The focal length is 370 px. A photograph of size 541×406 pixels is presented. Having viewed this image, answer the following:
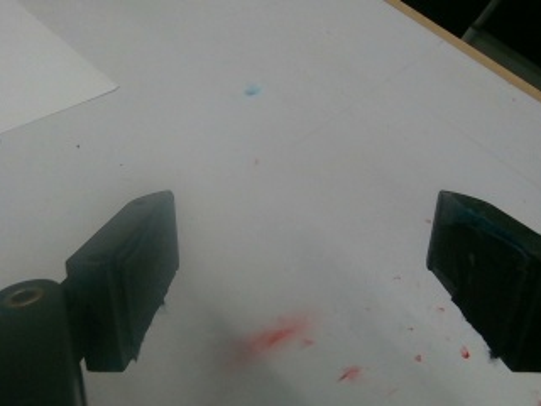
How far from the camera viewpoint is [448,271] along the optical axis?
9.1 cm

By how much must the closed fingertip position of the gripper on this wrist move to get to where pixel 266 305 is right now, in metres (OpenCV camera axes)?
(-0.012, 0.032, 0.033)

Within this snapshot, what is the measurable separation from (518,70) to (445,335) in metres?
1.74

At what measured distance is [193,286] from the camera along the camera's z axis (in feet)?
0.46

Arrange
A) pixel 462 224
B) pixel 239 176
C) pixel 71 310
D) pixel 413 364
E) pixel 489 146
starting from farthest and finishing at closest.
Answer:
pixel 489 146, pixel 239 176, pixel 413 364, pixel 462 224, pixel 71 310

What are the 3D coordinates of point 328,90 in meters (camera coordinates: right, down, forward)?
(0.041, -0.078, 0.254)

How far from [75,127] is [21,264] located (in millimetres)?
71

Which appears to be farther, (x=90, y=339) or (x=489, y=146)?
(x=489, y=146)

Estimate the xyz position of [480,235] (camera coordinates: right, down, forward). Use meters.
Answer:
(0.046, 0.007, 0.079)

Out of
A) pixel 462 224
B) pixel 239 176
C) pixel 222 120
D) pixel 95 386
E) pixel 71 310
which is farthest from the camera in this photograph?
pixel 222 120

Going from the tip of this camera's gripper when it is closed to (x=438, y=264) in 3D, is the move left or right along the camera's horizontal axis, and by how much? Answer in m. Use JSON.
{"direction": "right", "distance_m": 0.033}

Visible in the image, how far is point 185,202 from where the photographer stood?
6.43 inches

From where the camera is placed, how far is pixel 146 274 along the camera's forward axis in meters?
0.08

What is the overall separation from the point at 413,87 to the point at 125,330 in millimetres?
292

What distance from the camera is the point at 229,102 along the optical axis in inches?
8.41

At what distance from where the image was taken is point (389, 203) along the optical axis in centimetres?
20.3

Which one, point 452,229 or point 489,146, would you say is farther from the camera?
point 489,146

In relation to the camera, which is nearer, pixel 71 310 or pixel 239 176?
pixel 71 310

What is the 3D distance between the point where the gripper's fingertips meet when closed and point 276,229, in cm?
5.8

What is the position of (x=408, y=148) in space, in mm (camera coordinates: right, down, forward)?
(91, -36, 241)

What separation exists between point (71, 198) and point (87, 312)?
96 mm

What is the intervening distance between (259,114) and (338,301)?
0.383ft

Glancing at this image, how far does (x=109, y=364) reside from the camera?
0.229ft

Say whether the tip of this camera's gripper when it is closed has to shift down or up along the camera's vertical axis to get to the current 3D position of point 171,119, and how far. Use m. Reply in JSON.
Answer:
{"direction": "up", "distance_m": 0.052}

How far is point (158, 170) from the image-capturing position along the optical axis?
170 millimetres

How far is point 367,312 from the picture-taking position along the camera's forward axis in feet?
0.52

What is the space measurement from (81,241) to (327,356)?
0.338 ft
